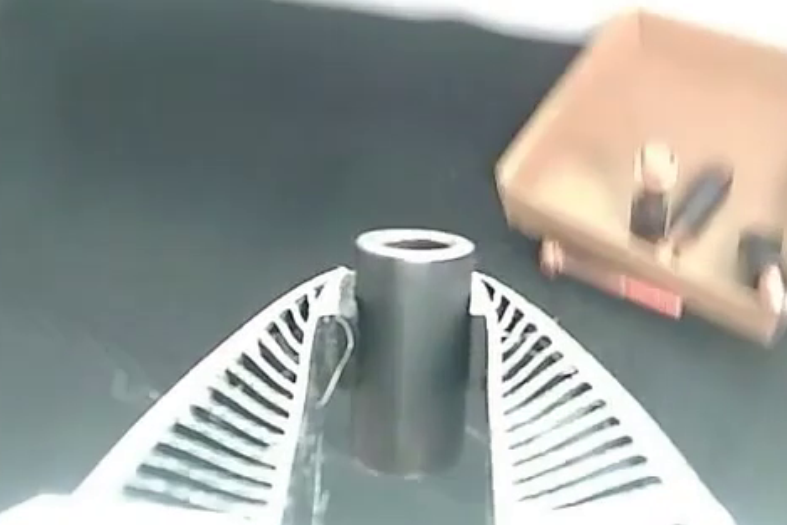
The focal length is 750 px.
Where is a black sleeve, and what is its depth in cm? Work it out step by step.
Pixel: (411, 358)
Endpoints: (357, 351), (468, 353)
Size in the image = √((468 - 357)² + (353 - 351)²) = 111 px
Real size ≈ 1.9 cm
Distance = focal length · real size / size in the image = 750 · 1.9 / 111 = 12.8 cm
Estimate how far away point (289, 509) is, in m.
0.086
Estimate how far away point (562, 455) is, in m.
0.093
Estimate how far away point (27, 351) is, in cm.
46.6
